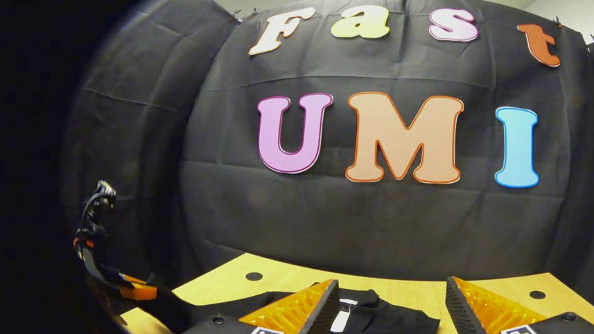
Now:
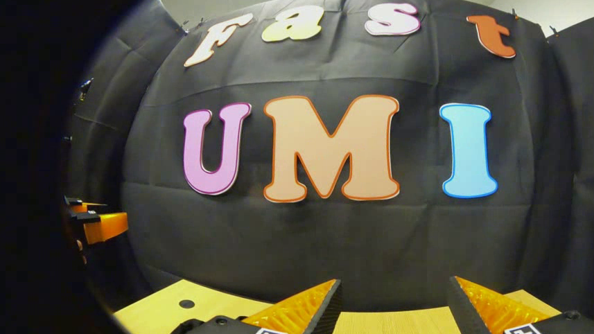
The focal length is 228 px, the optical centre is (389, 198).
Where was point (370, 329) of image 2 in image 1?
[425, 296]
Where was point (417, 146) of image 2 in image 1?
[477, 142]
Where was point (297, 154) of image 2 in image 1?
[377, 142]
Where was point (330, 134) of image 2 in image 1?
[406, 126]
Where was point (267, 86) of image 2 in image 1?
[344, 79]
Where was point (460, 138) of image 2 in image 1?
[511, 137]
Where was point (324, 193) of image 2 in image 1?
[399, 176]
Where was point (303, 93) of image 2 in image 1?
[381, 89]
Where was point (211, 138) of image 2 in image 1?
[290, 123]
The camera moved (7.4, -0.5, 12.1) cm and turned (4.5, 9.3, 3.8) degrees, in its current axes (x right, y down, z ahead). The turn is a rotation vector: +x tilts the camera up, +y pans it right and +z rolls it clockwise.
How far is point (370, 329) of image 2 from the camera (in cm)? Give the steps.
Match in image 1: (425, 296)
Lens distortion: too large to triangulate
Estimated depth ~ 46.7 cm
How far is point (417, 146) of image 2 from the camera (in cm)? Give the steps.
Match in image 1: (477, 142)
Lens distortion: too large to triangulate
Estimated depth ~ 56.1 cm
